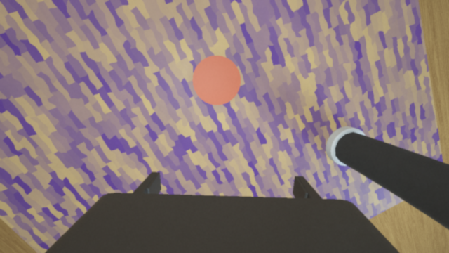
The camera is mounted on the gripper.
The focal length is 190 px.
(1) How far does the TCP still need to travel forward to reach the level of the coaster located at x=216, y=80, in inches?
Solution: 10.6 inches
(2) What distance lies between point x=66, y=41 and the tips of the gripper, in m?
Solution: 0.379 meters
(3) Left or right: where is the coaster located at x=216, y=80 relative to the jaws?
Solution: Left
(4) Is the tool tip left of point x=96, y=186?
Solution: Nope
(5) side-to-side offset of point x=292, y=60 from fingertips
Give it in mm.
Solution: Right: 130 millimeters
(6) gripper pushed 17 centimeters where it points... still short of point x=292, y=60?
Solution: Yep
